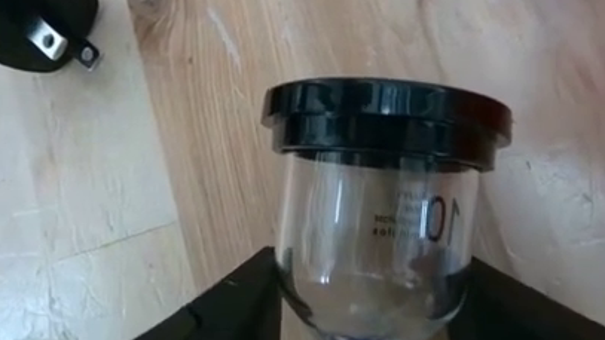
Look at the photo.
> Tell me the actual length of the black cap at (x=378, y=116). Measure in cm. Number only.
4.5
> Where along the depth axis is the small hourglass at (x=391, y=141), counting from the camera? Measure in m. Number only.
0.078
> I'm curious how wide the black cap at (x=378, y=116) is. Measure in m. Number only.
0.012
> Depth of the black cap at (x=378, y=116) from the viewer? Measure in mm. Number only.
78
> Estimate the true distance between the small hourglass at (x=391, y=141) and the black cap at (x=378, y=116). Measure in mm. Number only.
5
